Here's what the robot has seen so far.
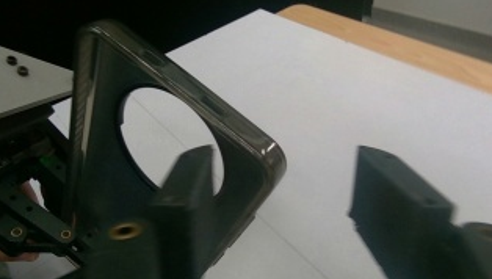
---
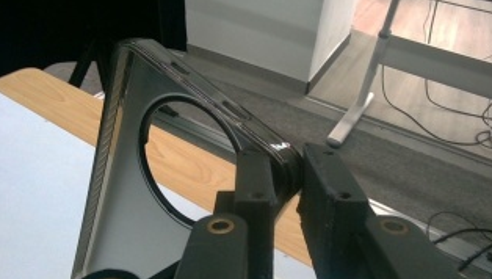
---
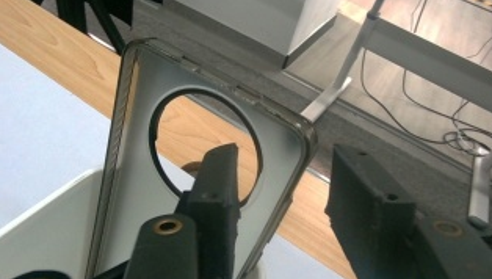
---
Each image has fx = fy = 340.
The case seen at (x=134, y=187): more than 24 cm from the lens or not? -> nope
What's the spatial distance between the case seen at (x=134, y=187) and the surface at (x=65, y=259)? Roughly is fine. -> Roughly 6 cm in a straight line.
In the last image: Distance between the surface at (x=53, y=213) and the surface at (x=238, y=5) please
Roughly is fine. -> Approximately 166 cm.
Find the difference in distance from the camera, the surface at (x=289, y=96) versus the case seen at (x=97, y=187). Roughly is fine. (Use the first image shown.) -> by 26 cm
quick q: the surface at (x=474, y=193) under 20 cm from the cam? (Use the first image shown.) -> nope
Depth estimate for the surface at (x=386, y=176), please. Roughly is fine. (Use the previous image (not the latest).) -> The surface at (x=386, y=176) sits about 138 cm away.
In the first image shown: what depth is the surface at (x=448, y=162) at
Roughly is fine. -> Somewhere near 33 cm.
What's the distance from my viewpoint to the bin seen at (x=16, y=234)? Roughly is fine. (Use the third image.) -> It's roughly 14 cm from the lens.
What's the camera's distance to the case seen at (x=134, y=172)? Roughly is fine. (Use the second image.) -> I'd say 14 cm.
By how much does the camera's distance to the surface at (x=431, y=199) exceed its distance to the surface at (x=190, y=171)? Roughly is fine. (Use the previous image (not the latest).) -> Approximately 82 cm.
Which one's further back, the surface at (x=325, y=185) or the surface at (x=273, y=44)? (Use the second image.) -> I'd go with the surface at (x=273, y=44).
